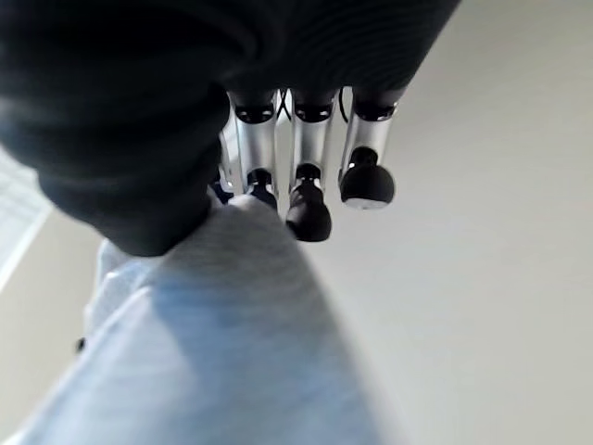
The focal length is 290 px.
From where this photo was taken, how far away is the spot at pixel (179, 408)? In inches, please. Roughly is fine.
2
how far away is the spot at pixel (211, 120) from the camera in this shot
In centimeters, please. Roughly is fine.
7
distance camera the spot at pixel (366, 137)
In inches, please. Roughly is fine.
5
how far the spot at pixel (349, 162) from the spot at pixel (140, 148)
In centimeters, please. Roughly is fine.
9
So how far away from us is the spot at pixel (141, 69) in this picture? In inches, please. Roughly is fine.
2
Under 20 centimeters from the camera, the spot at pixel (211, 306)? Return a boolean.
true
